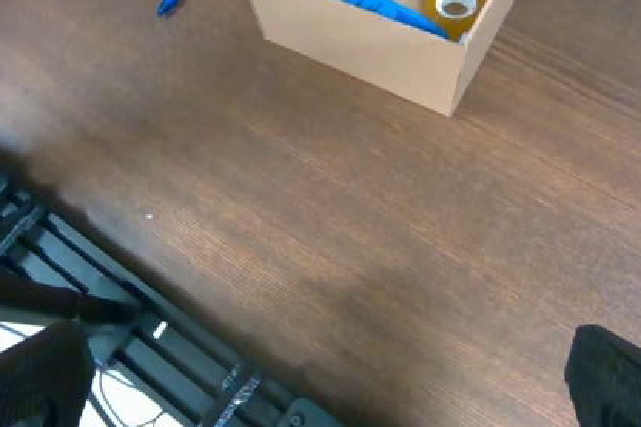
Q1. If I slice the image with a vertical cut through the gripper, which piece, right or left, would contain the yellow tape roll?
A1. Right.

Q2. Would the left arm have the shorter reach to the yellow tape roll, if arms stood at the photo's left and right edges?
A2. No.

